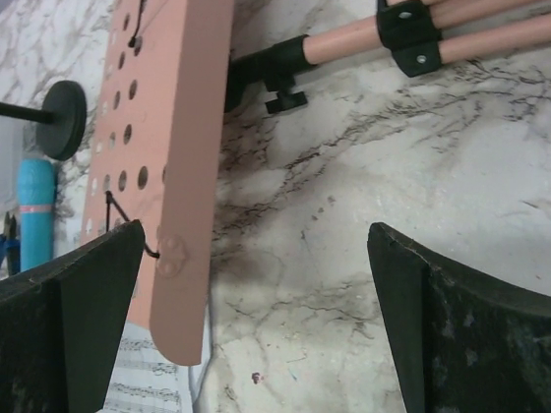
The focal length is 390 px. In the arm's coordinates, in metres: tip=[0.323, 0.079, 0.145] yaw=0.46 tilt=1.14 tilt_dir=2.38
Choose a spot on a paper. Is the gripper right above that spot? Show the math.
Paper: at (149, 384)
Spot straight below the gripper: (381, 233)
Offset right in the picture ≈ -0.243 m
Offset up in the picture ≈ -0.142 m
Picture right, in the arm's axes = (cos(yaw), sin(yaw)) = (cos(0.46), sin(0.46)) = (0.896, 0.444)
Picture up, in the arm's axes = (-sin(yaw), cos(yaw)) = (-0.444, 0.896)
Move = offset right × picture right + offset up × picture up = -0.243 × (0.896, 0.444) + (-0.142) × (-0.444, 0.896) = (-0.155, -0.235) m
Goal = tip + move = (0.323, 0.079) + (-0.155, -0.235) = (0.168, -0.156) m
Length of the move = √((-0.155)² + (-0.235)²) = 0.282 m
Lined up (within 0.02 m)? 0.282 ≥ 0.02, so no
